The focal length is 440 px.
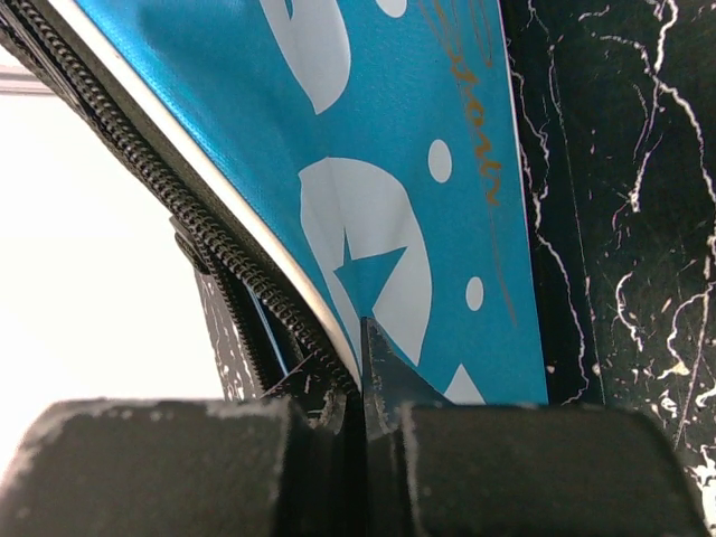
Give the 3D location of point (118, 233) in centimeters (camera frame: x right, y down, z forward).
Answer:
(-36.6, -6.0, 65.1)

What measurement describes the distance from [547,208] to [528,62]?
7.8 centimetres

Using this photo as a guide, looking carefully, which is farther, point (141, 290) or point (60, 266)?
point (141, 290)

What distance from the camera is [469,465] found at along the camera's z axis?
3.1cm

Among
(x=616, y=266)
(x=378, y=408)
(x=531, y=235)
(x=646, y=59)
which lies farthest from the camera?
(x=531, y=235)

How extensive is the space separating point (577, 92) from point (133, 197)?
2.109 ft

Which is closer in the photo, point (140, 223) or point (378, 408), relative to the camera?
point (378, 408)

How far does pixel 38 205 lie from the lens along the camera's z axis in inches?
23.34

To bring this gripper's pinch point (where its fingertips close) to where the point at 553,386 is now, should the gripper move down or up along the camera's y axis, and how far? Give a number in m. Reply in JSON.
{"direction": "down", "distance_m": 0.048}

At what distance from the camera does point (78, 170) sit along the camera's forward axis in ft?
2.045

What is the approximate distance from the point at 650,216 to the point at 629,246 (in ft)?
0.057

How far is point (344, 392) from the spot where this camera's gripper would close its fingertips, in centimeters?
6.1

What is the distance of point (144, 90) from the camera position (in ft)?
0.273

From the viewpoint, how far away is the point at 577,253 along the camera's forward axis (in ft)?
0.764

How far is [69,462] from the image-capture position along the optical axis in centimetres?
3.1

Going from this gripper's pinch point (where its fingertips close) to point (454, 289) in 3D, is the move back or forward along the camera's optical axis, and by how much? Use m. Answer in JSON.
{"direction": "forward", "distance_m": 0.038}

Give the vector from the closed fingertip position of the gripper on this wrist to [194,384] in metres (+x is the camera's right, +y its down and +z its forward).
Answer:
(-0.272, 0.162, 0.561)

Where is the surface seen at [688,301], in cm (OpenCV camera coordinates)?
(15.0, 1.3, 19.9)

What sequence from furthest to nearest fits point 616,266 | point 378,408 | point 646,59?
1. point 616,266
2. point 646,59
3. point 378,408

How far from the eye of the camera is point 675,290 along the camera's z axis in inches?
7.98

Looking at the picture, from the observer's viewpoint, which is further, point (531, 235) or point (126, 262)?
point (126, 262)

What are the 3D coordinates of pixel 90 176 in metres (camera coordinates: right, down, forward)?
(-0.397, -0.141, 0.632)

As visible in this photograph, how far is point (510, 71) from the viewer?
238 mm

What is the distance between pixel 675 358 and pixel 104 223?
2.280 feet

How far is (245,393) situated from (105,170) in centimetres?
38.9

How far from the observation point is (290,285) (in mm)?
97

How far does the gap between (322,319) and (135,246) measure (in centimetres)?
65.9
